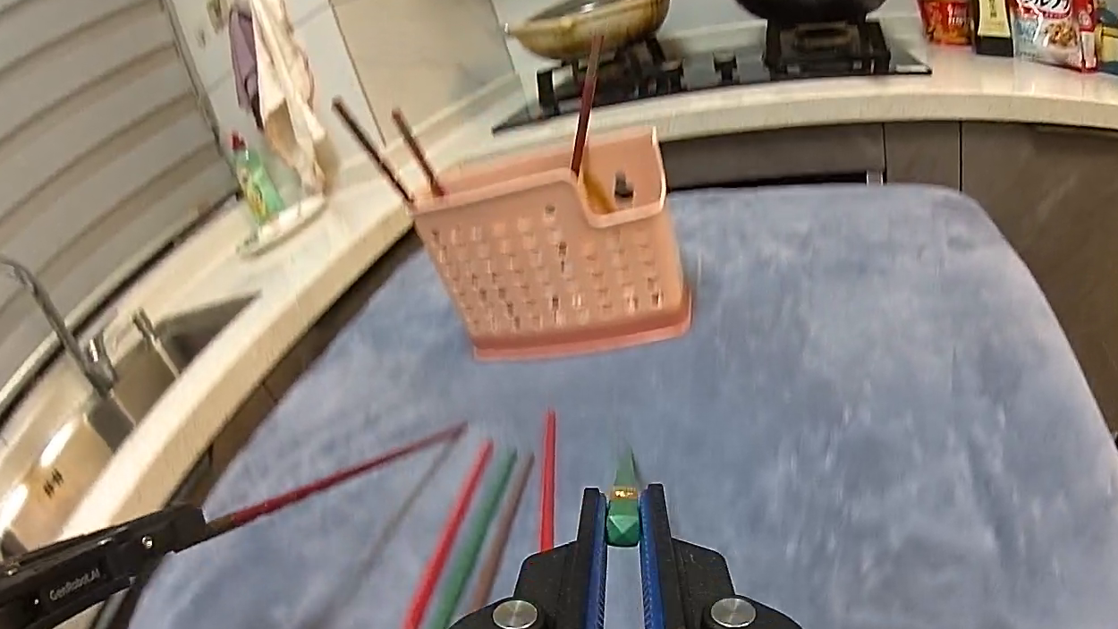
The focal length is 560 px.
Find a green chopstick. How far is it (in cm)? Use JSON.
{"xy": [466, 561], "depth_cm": 30.0}
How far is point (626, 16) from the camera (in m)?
0.829
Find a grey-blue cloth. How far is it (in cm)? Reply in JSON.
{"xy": [873, 420], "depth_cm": 30.8}
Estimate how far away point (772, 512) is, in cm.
28.0
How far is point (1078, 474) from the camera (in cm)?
23.1
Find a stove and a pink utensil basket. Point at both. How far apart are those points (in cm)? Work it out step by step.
Stove: pixel (639, 69), depth ≈ 98.4 cm
Pink utensil basket: pixel (545, 275), depth ≈ 39.0 cm
Offset in the image plane ≈ 53.3 cm
Depth offset = 98.4 - 39.0 = 59.4 cm
Distance = √(offset in the image plane² + depth offset²) = √(53.3² + 59.4²) = 79.8 cm
